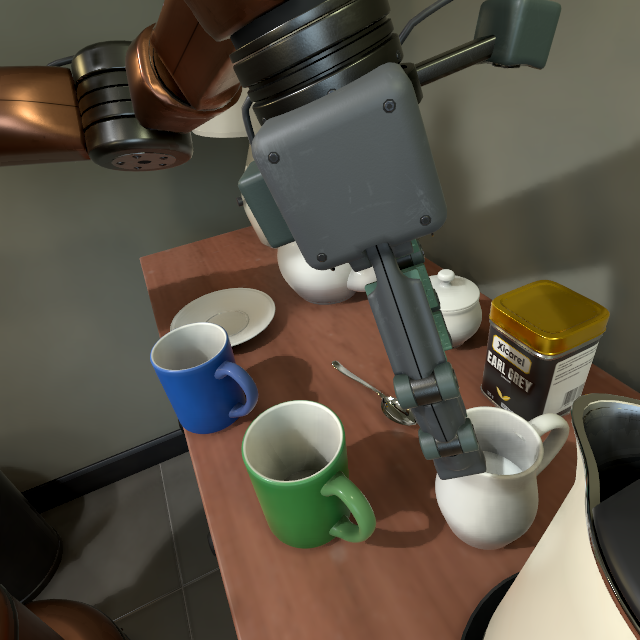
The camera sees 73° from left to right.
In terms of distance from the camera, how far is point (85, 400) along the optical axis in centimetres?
122.5

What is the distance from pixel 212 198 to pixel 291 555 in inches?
36.47

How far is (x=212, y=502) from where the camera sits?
1.317ft

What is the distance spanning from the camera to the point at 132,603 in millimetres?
1095

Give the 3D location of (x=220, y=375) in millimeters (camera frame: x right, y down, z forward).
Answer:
(-97, 54, 425)

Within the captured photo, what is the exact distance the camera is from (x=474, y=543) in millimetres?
330

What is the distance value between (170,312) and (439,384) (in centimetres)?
57.1

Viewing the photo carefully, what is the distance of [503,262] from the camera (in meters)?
0.583

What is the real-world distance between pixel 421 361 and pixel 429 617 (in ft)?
0.761

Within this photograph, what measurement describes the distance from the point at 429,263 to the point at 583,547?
1.953ft

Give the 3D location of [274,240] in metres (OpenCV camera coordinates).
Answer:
(-0.021, -0.038, 0.205)

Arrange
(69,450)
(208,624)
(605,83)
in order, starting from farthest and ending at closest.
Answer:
(69,450), (208,624), (605,83)

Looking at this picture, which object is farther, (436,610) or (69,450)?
(69,450)

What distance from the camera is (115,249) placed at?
1.058 m

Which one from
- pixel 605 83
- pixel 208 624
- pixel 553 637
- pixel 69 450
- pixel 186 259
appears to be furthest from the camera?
pixel 69 450

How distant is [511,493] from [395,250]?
21.0cm

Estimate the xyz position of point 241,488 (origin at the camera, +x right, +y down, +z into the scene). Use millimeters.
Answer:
(-74, 159, 410)

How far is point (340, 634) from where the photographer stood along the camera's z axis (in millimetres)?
306

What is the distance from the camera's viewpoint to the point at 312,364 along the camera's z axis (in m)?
0.541

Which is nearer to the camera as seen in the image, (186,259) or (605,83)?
(605,83)

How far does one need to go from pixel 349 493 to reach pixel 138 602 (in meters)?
1.101

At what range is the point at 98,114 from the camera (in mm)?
397

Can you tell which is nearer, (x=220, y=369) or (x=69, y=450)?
(x=220, y=369)
